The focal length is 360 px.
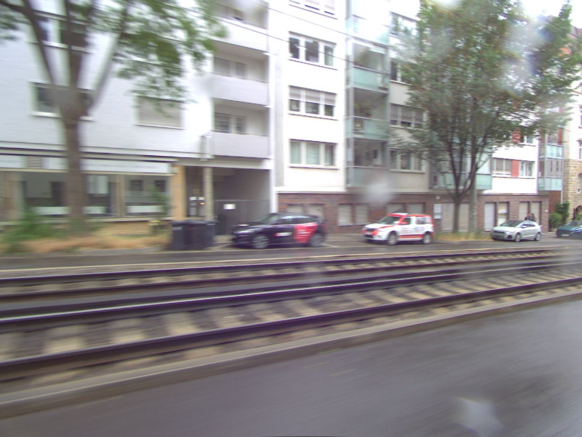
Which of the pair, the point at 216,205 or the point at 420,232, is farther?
the point at 216,205

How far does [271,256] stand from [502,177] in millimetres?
27402

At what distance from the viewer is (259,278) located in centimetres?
770

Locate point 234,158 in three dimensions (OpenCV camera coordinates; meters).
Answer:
(-2.91, -2.99, 18.79)

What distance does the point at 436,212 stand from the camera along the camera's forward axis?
2625 cm

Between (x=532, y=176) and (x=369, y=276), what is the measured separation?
32176 millimetres

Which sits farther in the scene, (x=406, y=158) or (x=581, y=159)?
(x=581, y=159)

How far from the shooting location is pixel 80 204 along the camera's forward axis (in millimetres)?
12147

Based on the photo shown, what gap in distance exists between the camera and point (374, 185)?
23.3 meters

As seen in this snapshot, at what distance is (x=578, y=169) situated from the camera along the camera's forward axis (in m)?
36.3

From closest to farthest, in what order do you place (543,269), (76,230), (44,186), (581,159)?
(543,269)
(76,230)
(44,186)
(581,159)

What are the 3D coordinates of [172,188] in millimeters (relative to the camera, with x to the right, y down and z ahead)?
(-5658, -1393, 17416)

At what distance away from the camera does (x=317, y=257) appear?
406 inches

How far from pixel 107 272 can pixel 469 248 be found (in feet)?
43.3

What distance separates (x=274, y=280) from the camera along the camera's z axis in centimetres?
709

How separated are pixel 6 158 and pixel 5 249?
5379 mm

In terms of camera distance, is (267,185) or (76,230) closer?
(76,230)

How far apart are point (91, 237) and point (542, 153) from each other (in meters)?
36.0

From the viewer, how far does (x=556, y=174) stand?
35223 millimetres

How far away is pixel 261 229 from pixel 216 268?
6067 millimetres

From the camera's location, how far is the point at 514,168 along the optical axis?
30.9 metres

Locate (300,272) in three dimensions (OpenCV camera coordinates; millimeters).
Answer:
(231, 1206, 8294)

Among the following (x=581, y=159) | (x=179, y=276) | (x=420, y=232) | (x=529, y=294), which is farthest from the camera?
(x=581, y=159)
